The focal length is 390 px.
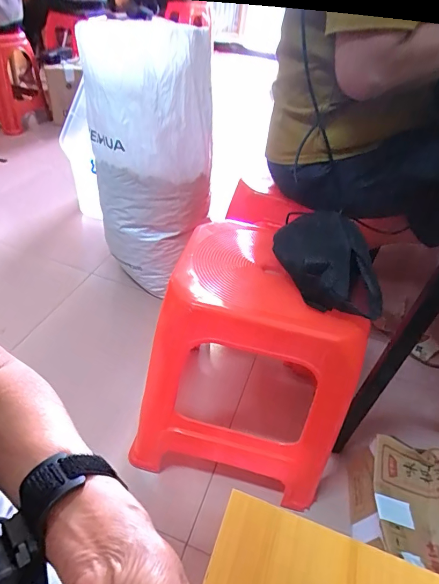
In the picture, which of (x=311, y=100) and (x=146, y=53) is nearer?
(x=311, y=100)

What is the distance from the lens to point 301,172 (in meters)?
0.795

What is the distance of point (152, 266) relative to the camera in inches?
43.01

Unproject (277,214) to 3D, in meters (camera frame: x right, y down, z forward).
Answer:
(0.127, -0.172, 0.855)

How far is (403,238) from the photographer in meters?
0.878

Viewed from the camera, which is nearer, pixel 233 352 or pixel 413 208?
pixel 413 208

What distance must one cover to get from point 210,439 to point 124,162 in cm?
64.2

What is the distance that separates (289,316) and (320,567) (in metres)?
0.323

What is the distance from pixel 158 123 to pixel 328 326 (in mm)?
593

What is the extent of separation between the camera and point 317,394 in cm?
60.9

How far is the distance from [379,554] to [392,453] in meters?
0.527

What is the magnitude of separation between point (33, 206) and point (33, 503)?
1.734 meters

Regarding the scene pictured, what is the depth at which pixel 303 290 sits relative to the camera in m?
0.598

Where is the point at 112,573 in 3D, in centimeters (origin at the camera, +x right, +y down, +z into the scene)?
(-5.4, 14.2, 19.5)

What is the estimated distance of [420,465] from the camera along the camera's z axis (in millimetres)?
788

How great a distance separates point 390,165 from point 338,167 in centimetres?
9.1

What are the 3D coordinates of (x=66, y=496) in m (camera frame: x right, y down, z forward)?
(-0.091, 0.122, 0.231)

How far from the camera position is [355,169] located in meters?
0.720

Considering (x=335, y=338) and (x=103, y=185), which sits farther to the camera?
(x=103, y=185)

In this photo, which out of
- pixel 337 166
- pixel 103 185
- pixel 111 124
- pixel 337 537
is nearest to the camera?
pixel 337 537

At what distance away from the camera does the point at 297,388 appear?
101.7 cm

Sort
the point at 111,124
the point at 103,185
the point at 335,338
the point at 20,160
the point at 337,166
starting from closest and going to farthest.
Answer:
the point at 335,338 < the point at 337,166 < the point at 111,124 < the point at 103,185 < the point at 20,160

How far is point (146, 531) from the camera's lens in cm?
21.3
